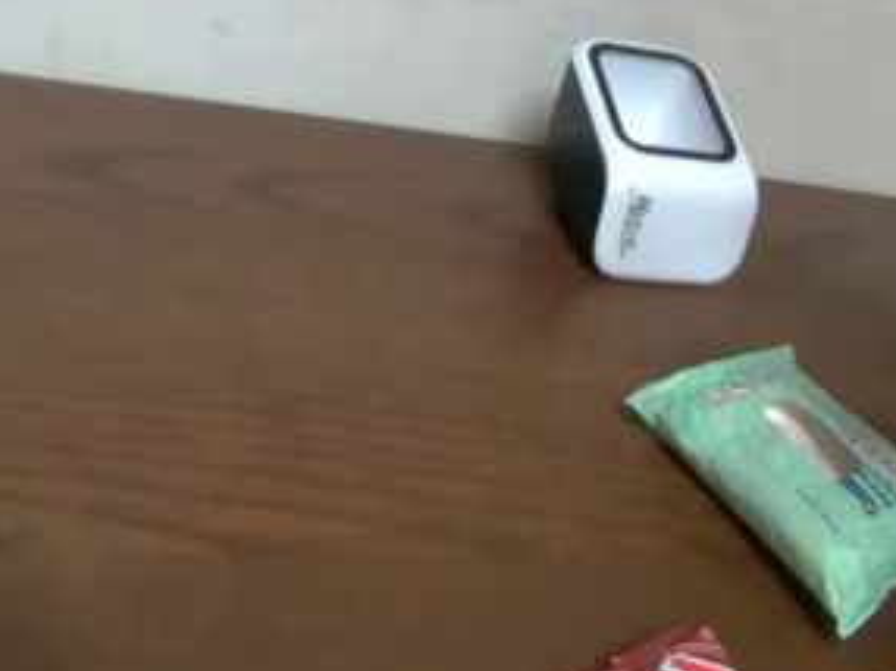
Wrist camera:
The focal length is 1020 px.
In this photo, which way must the mint wipes pack travel vertically to reach the white barcode scanner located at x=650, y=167: up or down?
[A] down
[B] up
[B]

Is the 8.1 cm opening of the gripper too small for the white barcode scanner?
[A] No
[B] Yes
[B]

Which direction, right or left, gets the white barcode scanner over to the mint wipes pack?
[A] right
[B] left
[A]

